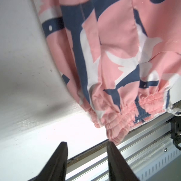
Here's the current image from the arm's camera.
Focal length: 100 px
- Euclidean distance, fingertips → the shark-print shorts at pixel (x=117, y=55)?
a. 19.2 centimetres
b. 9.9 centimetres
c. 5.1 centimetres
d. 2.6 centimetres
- b
